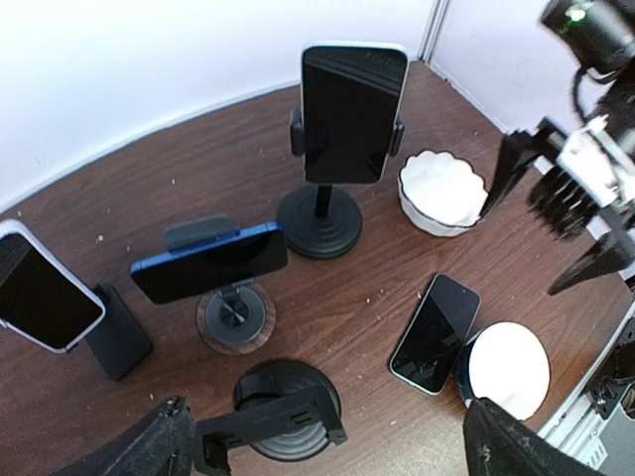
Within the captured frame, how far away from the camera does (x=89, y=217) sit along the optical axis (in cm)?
42.0

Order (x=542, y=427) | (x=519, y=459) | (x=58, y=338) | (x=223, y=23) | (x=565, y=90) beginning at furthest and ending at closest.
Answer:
(x=565, y=90) > (x=223, y=23) > (x=542, y=427) > (x=58, y=338) > (x=519, y=459)

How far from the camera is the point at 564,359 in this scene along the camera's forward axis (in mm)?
378

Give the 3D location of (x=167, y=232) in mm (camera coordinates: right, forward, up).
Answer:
(-134, 258, 13)

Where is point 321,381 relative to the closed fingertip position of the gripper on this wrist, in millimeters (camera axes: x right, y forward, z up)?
(-6, 248, -91)

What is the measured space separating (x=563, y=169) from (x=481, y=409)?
11.5 cm

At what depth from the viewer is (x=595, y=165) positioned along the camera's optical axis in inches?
5.21

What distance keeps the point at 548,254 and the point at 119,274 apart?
2.091 ft

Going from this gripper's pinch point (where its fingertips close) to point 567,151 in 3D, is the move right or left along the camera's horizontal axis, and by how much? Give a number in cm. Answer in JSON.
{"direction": "right", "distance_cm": 11.9}

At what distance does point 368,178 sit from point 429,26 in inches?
24.52

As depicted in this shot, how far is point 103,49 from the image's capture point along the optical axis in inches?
14.34

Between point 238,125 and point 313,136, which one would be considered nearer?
point 313,136

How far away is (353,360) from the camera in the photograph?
1.194 ft

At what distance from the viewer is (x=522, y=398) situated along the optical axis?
0.321 meters

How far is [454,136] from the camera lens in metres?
0.567

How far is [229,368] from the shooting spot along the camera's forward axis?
34.6cm

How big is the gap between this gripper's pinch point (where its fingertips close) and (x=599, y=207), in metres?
0.148

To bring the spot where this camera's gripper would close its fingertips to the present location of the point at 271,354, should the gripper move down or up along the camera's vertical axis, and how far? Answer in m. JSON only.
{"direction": "down", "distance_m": 0.067}

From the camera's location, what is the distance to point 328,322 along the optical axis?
38.3 centimetres

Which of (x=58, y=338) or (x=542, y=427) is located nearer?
(x=58, y=338)

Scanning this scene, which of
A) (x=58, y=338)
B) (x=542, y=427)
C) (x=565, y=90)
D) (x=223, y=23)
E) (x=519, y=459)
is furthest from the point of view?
(x=565, y=90)

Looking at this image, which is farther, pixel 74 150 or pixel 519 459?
pixel 74 150

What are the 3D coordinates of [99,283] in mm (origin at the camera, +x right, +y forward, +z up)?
(-301, 372, -47)

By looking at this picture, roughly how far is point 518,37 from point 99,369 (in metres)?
0.889

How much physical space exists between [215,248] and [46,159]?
18.00 inches

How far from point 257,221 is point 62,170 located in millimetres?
400

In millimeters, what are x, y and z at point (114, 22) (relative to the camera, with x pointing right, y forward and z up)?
(-309, 342, 328)
